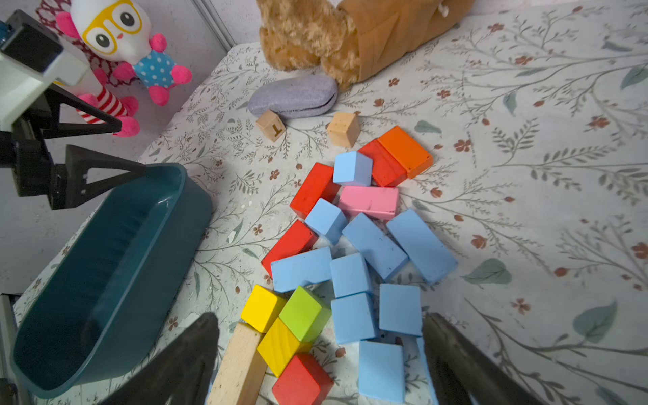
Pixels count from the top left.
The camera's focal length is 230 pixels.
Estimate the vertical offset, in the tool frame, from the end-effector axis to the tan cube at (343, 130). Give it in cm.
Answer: Shift 3.4 cm up.
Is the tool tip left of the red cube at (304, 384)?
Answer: No
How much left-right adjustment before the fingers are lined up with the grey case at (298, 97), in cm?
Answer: I'd say 3.8 cm left.
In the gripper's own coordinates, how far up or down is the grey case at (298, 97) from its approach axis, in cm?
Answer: It's 6.3 cm up in the gripper's frame.
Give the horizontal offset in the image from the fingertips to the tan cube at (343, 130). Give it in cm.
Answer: 2.4 cm right, more or less.
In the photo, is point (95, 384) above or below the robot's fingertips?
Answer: In the photo, point (95, 384) is below the robot's fingertips.
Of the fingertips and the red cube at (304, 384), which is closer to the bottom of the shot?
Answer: The red cube at (304, 384) is nearer the bottom of the shot than the fingertips.
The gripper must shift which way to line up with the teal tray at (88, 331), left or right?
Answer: My answer: left.
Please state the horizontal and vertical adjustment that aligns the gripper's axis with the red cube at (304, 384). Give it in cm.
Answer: Go 1.3 cm left and 10.2 cm down.
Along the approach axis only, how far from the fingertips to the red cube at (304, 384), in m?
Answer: Estimated 0.030 m.
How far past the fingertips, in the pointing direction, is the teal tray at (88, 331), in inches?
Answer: About 5.4 in along the axis.
